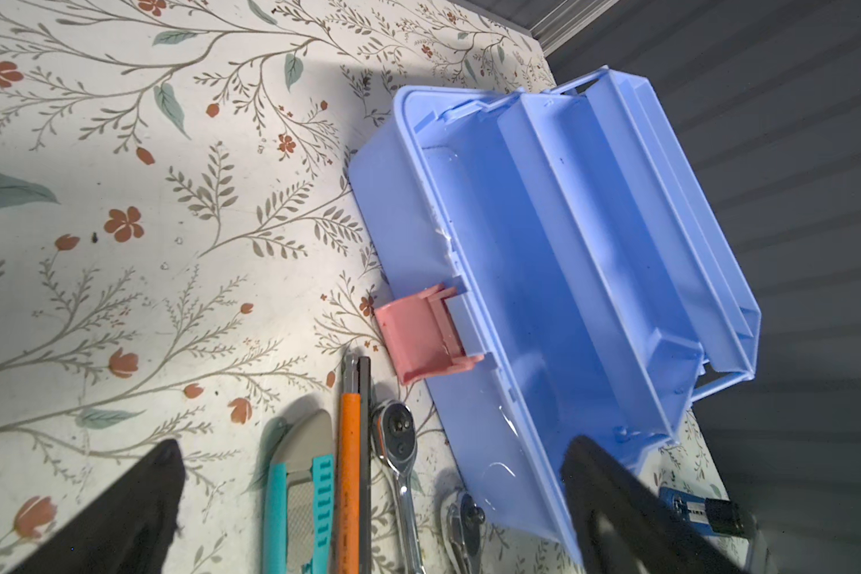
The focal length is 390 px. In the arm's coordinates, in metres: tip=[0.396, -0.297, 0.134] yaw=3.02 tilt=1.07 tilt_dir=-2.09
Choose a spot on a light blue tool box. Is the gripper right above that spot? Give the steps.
Light blue tool box: at (535, 201)
Going straight down, the gripper lands at: (223, 458)
Error right in the image: about 0.163 m
Error up in the image: about 0.145 m
Image right, in the arm's axes = (cos(yaw), sin(yaw)) = (cos(3.02), sin(3.02)) = (-0.993, 0.121)
Image up, in the arm's axes = (-sin(yaw), cos(yaw)) = (-0.121, -0.993)
Move = error right * image right + error up * image up = 0.163 * (-0.993, 0.121) + 0.145 * (-0.121, -0.993) = (-0.179, -0.124) m
Target = tip + move = (0.396, -0.297) + (-0.179, -0.124) = (0.217, -0.421) m
Distance to move = sqrt((-0.179)^2 + (-0.124)^2) = 0.218 m
Lined up (within 0.02 m)? 0.218 >= 0.02, so no
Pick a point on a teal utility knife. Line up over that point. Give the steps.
Teal utility knife: at (298, 514)
Going straight down, the gripper lands at: (223, 458)
Error right in the image: about 0.033 m
Error up in the image: about -0.021 m
Image right, in the arm's axes = (cos(yaw), sin(yaw)) = (cos(3.02), sin(3.02)) = (-0.993, 0.121)
Image up, in the arm's axes = (-sin(yaw), cos(yaw)) = (-0.121, -0.993)
Move = error right * image right + error up * image up = 0.033 * (-0.993, 0.121) + (-0.021) * (-0.121, -0.993) = (-0.030, 0.025) m
Target = tip + move = (0.396, -0.297) + (-0.030, 0.025) = (0.366, -0.272) m
Distance to move = sqrt((-0.030)^2 + 0.025^2) = 0.039 m
Lined up already (within 0.02 m)? 0.039 >= 0.02, so no
